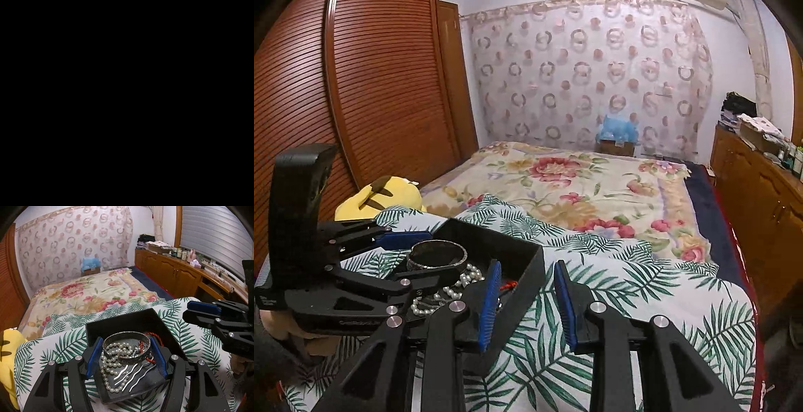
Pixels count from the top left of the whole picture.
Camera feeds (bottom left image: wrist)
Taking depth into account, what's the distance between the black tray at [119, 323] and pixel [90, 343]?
63 mm.
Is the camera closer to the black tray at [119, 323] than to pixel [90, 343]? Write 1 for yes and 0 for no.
0
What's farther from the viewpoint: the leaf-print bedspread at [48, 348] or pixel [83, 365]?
The leaf-print bedspread at [48, 348].
